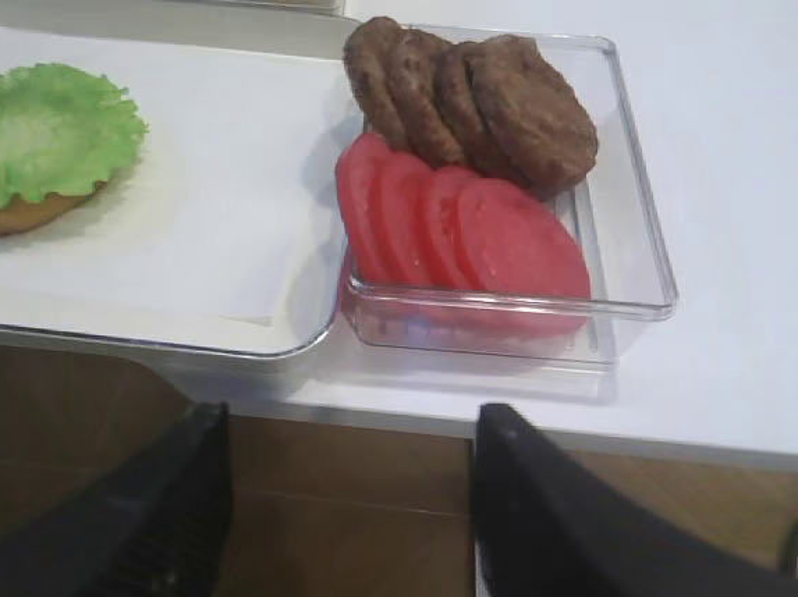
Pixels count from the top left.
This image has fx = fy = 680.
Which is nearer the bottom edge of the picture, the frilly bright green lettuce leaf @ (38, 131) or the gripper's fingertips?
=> The gripper's fingertips are nearer the bottom of the picture than the frilly bright green lettuce leaf @ (38, 131).
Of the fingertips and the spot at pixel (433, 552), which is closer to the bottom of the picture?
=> The spot at pixel (433, 552) is nearer the bottom of the picture than the fingertips.
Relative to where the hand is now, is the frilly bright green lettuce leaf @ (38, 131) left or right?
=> Left, as far as I can tell.
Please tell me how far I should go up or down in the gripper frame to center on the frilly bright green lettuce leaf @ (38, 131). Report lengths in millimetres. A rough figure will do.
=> Nudge it 24 mm up.
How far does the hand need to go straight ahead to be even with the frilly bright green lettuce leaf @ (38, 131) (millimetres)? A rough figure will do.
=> Roughly 267 mm.
